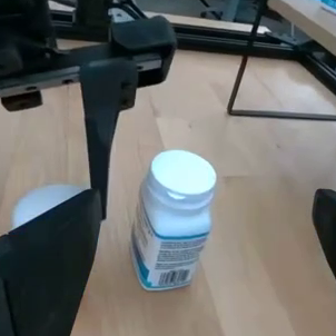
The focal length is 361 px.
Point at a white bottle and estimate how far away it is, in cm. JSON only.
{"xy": [176, 218], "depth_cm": 20.0}
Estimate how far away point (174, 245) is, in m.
0.204
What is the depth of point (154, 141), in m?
0.364
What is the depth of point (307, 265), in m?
0.270
